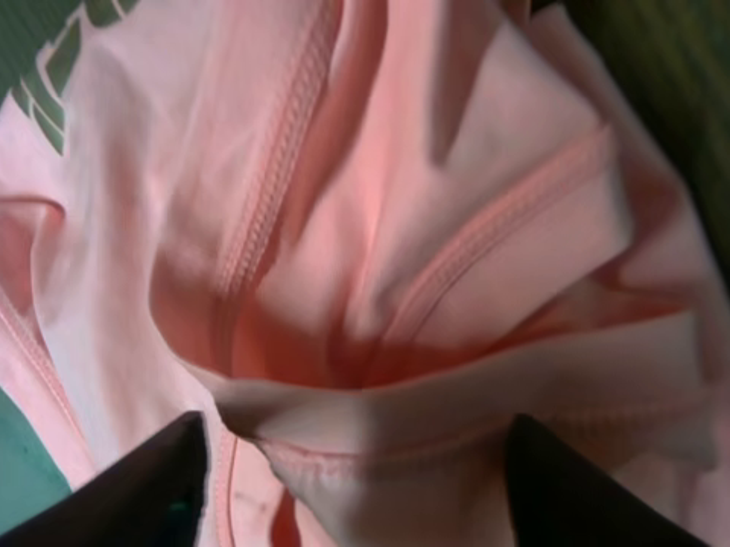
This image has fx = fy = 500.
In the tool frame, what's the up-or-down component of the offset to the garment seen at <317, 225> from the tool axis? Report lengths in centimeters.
2.9 centimetres up

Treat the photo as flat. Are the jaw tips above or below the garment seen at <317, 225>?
below

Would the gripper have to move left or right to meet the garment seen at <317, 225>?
left

